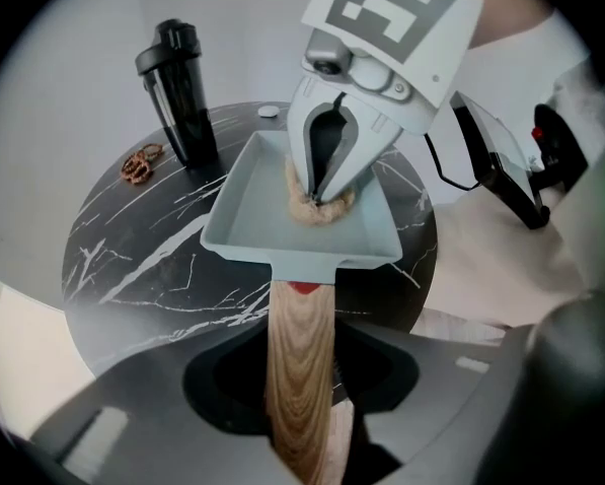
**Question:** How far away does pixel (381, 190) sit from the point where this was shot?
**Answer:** 146 millimeters

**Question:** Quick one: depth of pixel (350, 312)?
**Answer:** 122 millimeters

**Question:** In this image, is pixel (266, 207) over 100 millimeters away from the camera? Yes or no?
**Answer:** Yes

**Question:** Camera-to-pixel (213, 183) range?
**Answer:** 189 millimeters

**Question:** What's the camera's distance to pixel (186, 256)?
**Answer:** 134 millimeters

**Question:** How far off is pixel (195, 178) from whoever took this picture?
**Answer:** 195 millimeters

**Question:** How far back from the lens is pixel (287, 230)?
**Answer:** 153 millimeters

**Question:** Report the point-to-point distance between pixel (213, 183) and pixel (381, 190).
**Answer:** 215 millimeters

